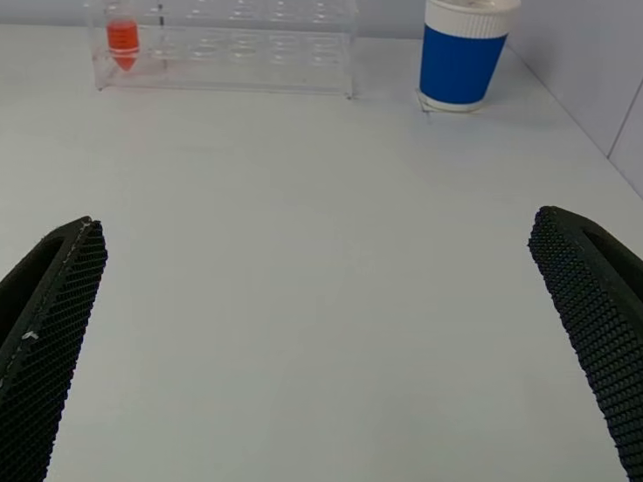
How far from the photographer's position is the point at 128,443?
231 millimetres

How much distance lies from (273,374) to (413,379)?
67 mm

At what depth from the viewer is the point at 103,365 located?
10.31 inches

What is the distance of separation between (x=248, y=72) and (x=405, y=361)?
347 mm

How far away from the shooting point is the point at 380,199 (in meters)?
0.40

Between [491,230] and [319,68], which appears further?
[319,68]

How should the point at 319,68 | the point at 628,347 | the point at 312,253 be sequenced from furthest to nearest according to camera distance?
the point at 319,68 > the point at 312,253 > the point at 628,347

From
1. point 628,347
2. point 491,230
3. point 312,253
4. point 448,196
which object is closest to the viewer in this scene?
point 628,347

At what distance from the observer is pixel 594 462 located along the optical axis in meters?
0.25

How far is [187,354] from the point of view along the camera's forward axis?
0.894 feet

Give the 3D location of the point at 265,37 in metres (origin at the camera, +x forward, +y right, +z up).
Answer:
(0.597, -0.060, 0.214)

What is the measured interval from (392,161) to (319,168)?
0.190ft

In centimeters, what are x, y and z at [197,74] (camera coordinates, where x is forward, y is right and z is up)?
(52.9, -11.7, 15.6)

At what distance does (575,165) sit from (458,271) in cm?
18.0

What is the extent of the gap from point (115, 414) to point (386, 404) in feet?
0.40

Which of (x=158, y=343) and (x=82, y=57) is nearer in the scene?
(x=158, y=343)

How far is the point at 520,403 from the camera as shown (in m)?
0.27

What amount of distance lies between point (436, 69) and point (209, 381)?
354 millimetres

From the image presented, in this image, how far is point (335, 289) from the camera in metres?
0.32

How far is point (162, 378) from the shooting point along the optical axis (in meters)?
0.26

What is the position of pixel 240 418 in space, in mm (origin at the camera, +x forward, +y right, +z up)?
(246, -36, -78)

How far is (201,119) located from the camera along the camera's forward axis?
47.4cm

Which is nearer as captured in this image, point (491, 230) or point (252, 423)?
point (252, 423)
